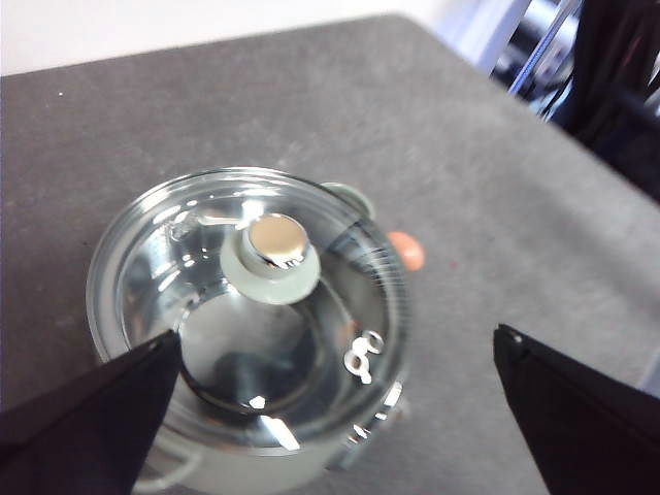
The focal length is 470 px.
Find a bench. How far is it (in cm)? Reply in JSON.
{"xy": [259, 92], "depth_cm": 71.4}
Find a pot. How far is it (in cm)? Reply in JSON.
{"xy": [308, 468], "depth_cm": 30.1}
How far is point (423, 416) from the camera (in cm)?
47.2
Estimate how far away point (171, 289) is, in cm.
40.0
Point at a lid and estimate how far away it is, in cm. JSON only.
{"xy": [186, 308], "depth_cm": 44.2}
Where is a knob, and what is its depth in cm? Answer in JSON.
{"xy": [273, 257], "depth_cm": 30.3}
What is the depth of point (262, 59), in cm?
77.0
